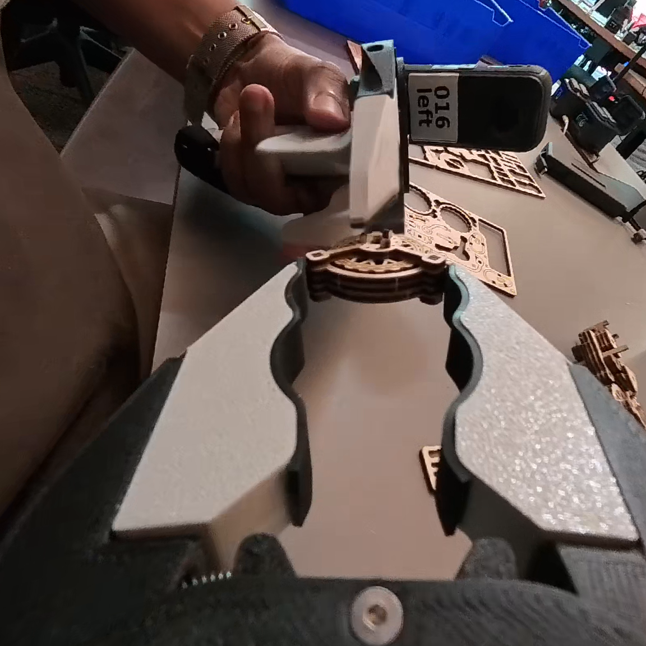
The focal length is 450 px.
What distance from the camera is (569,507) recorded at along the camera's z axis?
62mm

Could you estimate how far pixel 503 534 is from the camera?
66 millimetres

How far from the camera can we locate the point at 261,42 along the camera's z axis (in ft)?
0.835

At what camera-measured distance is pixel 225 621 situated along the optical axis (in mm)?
53

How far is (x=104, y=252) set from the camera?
0.246m

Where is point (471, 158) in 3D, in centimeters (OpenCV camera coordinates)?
(16.7, -18.4, 47.7)

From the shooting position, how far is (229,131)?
0.233 metres

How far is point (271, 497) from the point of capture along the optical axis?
0.234 feet

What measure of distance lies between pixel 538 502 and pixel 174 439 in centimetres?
5.8

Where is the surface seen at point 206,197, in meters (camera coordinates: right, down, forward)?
(-0.068, -0.077, 0.282)

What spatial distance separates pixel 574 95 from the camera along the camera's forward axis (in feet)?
2.347

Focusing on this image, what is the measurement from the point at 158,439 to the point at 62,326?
0.477 ft

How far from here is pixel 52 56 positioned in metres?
1.212

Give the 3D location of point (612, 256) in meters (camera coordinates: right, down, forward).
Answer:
(0.336, -0.078, 0.481)
